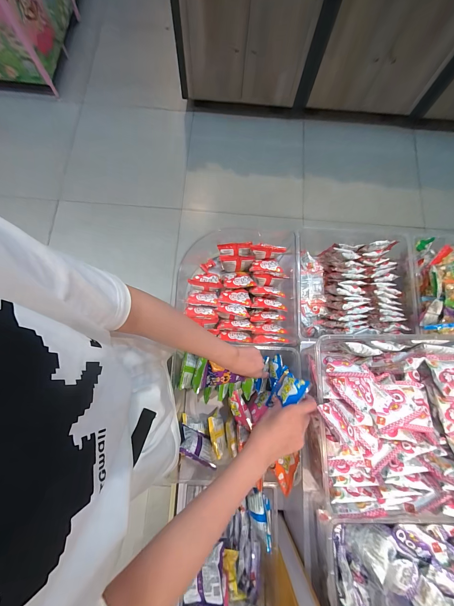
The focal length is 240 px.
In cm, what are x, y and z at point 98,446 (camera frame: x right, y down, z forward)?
(-12.7, 14.1, 23.1)

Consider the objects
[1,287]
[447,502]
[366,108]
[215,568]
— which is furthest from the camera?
[366,108]

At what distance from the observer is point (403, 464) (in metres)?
0.416

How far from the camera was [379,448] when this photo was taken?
0.435m

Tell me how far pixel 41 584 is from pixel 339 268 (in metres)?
0.773

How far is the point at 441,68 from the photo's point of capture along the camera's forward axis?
156.8cm

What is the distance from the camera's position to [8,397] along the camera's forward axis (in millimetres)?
159

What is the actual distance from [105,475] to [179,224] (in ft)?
5.767

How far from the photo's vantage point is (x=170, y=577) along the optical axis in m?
0.267

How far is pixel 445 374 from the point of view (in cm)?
43.7

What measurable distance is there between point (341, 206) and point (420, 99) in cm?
83.0

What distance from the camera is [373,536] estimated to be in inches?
16.05

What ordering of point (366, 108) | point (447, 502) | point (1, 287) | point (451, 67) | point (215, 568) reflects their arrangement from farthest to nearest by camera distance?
point (366, 108)
point (451, 67)
point (215, 568)
point (447, 502)
point (1, 287)

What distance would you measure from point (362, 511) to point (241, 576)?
377 millimetres

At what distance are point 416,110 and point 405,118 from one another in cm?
7.0

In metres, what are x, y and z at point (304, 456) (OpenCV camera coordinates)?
(0.172, 0.344, 0.532)

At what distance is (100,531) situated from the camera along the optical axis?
0.207 m

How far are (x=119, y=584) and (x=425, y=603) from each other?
483mm

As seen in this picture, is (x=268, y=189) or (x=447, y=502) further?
(x=268, y=189)

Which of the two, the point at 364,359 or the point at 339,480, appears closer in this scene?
the point at 339,480

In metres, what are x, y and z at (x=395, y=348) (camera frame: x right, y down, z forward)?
(0.321, 0.089, 0.470)

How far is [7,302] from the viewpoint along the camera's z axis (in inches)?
7.37

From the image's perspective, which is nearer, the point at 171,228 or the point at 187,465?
the point at 187,465
